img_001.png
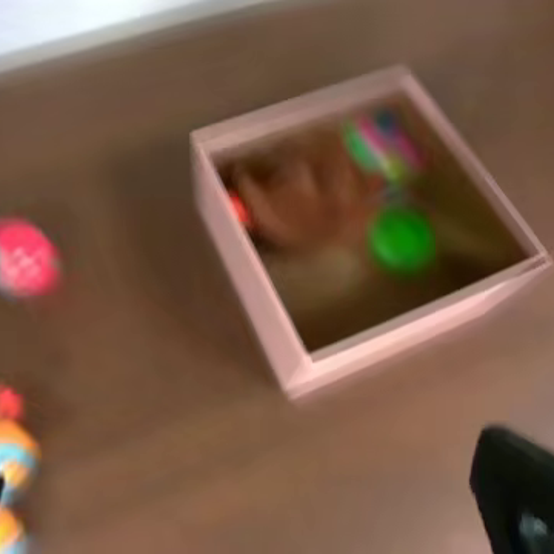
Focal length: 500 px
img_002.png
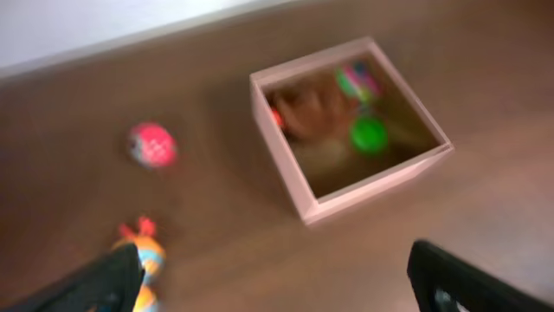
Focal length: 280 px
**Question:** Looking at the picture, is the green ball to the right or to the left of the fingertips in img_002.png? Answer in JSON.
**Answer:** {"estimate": "right"}

